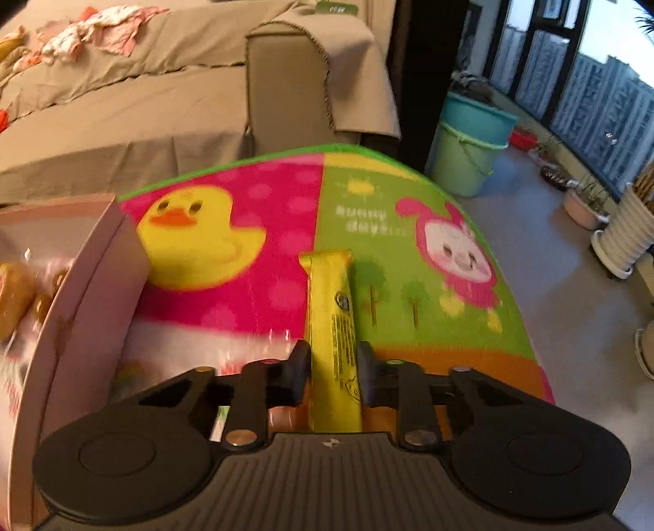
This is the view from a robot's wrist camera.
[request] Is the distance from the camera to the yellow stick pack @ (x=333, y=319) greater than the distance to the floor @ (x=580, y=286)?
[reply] No
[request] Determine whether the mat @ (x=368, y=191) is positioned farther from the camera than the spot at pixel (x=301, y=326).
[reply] Yes
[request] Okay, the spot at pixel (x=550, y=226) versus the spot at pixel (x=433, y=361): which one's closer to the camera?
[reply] spot at pixel (x=433, y=361)
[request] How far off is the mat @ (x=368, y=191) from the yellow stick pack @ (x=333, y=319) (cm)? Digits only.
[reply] 15.3
